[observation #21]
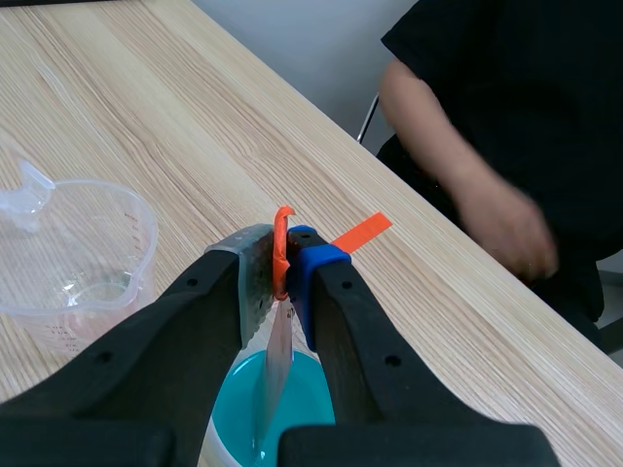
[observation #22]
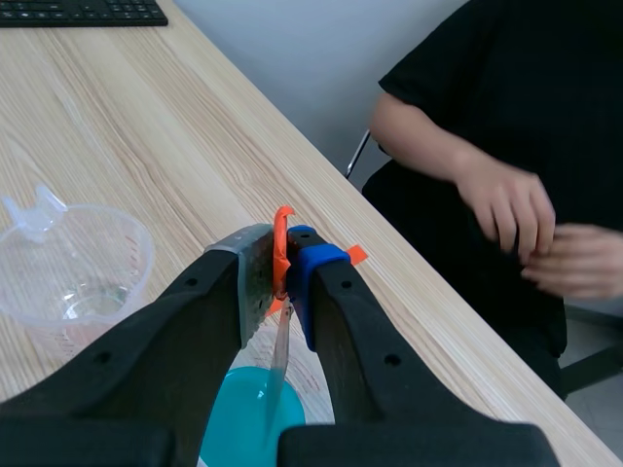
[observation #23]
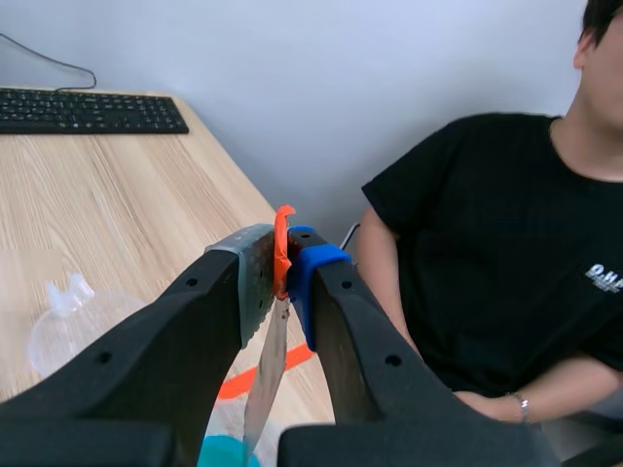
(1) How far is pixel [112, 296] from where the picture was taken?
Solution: 34 centimeters
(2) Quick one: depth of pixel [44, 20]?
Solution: 76 centimeters
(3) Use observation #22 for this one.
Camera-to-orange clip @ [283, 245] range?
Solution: 12 centimeters
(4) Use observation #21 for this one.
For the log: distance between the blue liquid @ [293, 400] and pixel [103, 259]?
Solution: 18 centimeters
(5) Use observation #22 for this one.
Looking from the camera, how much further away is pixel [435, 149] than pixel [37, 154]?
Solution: 18 centimeters
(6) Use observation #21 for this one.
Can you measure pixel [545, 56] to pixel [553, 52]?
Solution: 1 centimeter
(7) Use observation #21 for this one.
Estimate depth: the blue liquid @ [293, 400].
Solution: 24 centimeters
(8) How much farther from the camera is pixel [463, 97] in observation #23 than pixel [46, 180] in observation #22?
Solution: 41 centimeters
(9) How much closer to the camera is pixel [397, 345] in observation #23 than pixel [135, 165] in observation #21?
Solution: 29 centimeters
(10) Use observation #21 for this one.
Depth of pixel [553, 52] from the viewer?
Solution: 47 centimeters
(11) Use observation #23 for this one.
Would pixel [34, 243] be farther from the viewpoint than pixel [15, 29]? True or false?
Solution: false
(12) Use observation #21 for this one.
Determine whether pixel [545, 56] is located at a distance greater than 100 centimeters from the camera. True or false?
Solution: false
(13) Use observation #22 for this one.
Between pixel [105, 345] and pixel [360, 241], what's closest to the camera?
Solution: pixel [105, 345]
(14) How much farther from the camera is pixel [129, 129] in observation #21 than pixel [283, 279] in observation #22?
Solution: 27 centimeters
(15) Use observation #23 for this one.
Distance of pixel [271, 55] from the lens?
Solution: 77 centimeters
